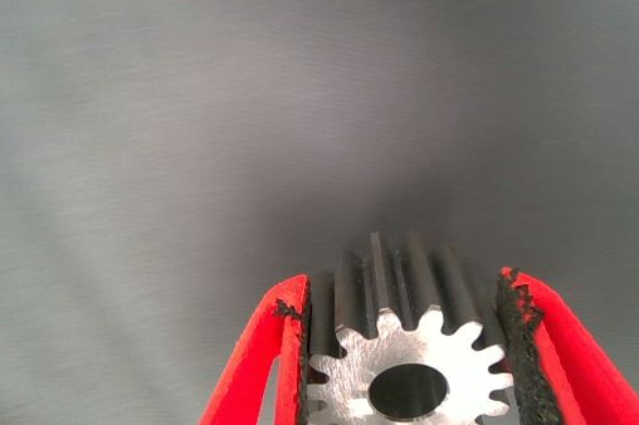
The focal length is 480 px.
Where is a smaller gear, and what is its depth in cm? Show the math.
Location: (409, 372)
Opposite edges: (310, 343), (503, 355)
Apparent span = √((503 − 310)² + (355 − 343)²) = 193 px
True span ≈ 3.3 cm
Distance from the camera = focal length × true span / apparent span = 480 × 3.3 / 193 = 8.2 cm
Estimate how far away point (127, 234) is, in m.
0.11
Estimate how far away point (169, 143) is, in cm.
10.6
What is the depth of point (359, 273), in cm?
9.5
